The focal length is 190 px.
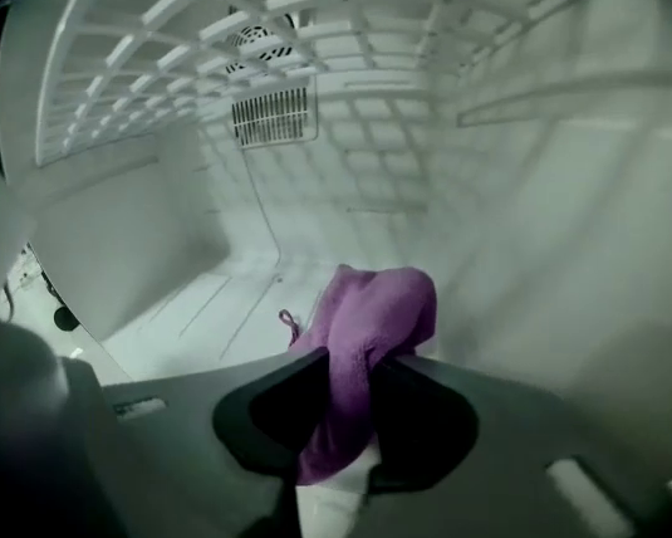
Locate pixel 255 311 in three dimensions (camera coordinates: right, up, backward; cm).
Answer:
(-9.3, -4.9, -21.3)

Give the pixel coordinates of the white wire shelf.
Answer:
(322, 44)

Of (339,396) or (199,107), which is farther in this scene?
(199,107)

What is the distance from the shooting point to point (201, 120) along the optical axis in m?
0.167

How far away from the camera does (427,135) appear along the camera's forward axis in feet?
0.442

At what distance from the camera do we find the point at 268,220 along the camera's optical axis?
9.31 inches

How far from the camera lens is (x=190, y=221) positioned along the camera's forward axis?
0.255 metres

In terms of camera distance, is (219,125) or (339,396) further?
(219,125)

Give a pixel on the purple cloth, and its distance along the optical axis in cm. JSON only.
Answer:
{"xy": [371, 323], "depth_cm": 9.1}

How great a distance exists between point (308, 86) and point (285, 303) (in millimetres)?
226

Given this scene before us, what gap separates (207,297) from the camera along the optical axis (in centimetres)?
22.8

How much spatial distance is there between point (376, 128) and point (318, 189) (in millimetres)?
85

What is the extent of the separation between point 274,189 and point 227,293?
145 millimetres

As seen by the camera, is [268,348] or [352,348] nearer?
[352,348]

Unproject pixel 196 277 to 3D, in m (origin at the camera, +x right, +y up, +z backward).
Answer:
(-0.211, -0.015, -0.256)

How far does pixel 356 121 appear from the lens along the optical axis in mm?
144

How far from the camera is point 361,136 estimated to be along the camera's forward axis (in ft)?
0.497

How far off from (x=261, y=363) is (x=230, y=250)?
0.252m

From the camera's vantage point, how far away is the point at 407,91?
0.115 meters
